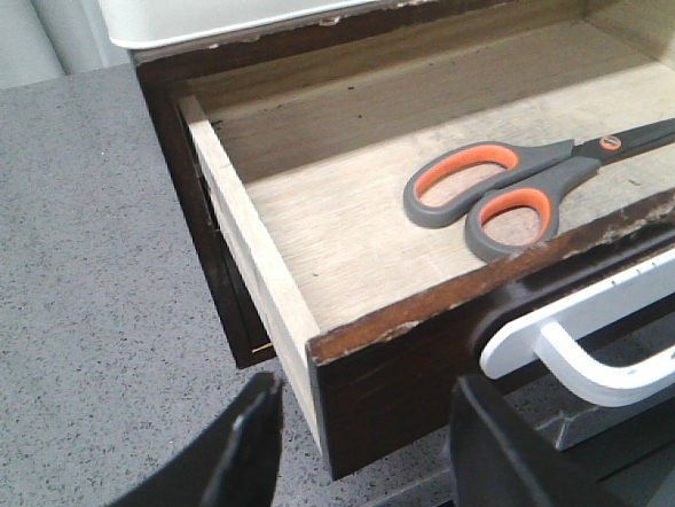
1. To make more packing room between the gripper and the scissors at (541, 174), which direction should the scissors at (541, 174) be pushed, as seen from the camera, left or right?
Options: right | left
right
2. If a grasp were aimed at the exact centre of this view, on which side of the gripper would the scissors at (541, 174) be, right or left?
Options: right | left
right
